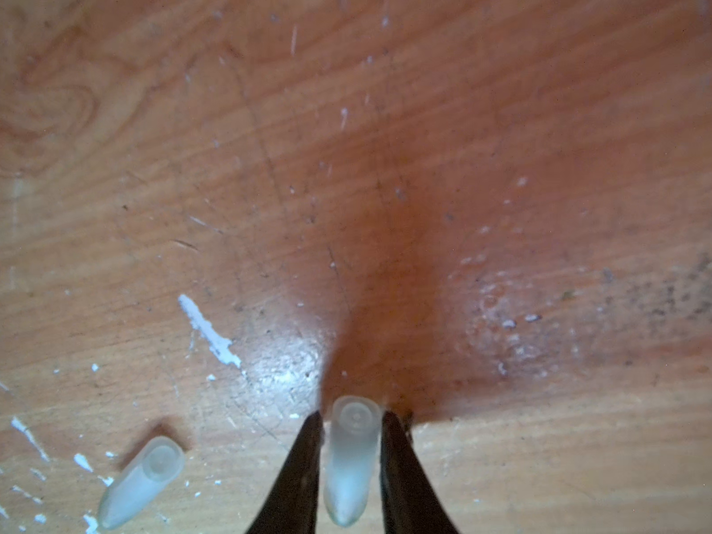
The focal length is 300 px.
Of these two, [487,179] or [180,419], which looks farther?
[180,419]

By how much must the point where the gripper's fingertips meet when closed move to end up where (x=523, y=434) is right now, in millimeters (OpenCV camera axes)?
(56, 2, 1)

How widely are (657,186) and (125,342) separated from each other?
0.159m

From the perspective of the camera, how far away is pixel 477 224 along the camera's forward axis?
0.078 m

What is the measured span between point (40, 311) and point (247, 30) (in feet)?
0.370

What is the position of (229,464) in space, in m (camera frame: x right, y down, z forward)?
(-0.049, 0.071, 0.116)

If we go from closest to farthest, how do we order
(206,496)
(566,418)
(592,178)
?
(592,178)
(566,418)
(206,496)

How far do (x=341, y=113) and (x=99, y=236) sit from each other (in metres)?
0.082

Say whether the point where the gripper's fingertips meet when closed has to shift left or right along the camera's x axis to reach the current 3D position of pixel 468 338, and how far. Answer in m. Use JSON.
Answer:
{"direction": "right", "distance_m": 0.036}

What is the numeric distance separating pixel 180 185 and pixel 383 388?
0.083m

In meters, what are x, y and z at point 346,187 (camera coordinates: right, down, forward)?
(-0.003, -0.020, 0.078)

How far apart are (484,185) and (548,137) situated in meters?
0.017

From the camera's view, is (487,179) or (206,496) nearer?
(487,179)

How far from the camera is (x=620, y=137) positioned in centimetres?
6.9

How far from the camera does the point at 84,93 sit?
0.254 ft

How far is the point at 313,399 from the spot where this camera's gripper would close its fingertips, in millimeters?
14

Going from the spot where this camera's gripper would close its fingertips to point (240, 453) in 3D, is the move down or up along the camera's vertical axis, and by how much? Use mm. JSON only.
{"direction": "down", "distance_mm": 17}

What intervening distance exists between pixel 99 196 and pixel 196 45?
5.1 centimetres

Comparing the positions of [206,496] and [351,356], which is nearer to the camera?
[351,356]

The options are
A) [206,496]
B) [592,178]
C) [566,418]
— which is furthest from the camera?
[206,496]

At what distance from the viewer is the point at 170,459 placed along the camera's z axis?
111 millimetres

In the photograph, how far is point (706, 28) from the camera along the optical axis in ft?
0.200

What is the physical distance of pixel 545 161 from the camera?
72 mm

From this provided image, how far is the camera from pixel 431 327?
8.9 centimetres

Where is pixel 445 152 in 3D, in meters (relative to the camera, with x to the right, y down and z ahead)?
(0.022, -0.026, 0.073)

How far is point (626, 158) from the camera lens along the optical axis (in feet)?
0.229

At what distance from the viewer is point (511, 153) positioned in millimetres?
72
